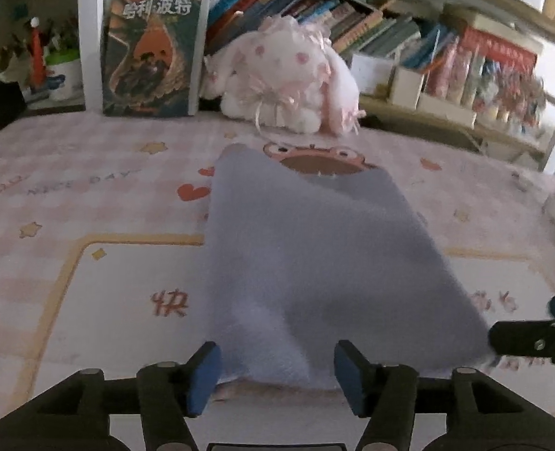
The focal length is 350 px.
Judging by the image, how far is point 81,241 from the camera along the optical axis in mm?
284

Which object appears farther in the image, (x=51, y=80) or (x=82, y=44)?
(x=51, y=80)

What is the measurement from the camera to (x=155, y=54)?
1.562 feet

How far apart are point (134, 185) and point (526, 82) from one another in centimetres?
75.5

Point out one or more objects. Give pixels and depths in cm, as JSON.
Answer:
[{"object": "upright book", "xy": [153, 48], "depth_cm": 47.3}, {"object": "lavender-grey fleece cloth", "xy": [315, 264], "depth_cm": 21.8}, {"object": "bookshelf", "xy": [371, 29], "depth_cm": 56.7}, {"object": "pink-and-white plush bunny", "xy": [287, 76], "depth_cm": 47.0}, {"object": "pink cartoon-print mat", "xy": [42, 203], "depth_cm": 32.4}]

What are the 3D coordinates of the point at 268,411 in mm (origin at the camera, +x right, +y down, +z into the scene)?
(-5, 110, 188)

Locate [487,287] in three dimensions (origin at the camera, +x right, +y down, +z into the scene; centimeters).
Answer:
(20.7, 5.6, 29.8)

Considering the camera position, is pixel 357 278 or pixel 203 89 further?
pixel 203 89

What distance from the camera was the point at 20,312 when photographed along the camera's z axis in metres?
0.213

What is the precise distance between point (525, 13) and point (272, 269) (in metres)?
0.680

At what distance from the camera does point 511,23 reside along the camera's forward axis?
515mm

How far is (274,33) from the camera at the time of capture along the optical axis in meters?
0.447

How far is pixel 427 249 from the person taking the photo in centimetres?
23.0

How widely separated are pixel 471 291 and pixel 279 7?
0.543 metres

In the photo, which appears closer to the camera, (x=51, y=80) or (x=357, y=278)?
(x=357, y=278)

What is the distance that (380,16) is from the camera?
0.550 metres

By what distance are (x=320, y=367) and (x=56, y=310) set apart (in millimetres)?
198

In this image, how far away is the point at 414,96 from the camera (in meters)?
0.590
